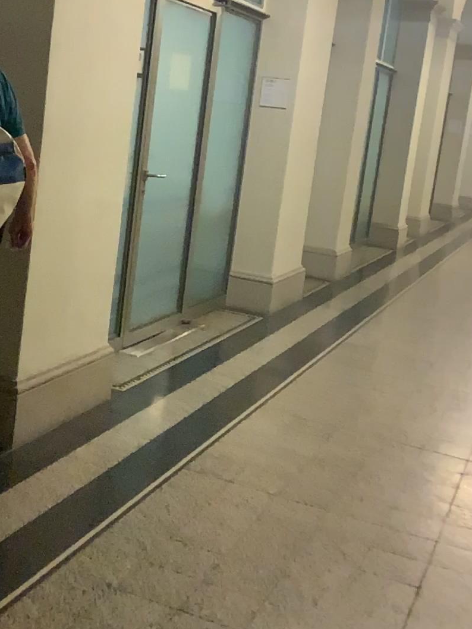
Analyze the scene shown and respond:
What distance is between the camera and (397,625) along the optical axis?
2953mm

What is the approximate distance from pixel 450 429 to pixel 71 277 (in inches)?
79.5

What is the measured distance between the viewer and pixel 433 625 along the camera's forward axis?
2.99 metres

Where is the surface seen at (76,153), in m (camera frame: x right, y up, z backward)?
(-0.69, 0.69, -4.01)

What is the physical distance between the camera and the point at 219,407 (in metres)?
4.73

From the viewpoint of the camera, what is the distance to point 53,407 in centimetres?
438

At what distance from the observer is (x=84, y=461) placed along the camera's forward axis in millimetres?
3836

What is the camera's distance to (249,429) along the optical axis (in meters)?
4.48

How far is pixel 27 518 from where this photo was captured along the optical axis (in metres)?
3.25

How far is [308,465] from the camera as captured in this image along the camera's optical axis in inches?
163

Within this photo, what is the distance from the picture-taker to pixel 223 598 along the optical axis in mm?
2948

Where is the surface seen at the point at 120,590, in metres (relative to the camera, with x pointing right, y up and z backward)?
(-0.35, -0.82, -2.90)

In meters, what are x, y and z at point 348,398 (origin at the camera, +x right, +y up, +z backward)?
(0.58, -0.44, -5.10)
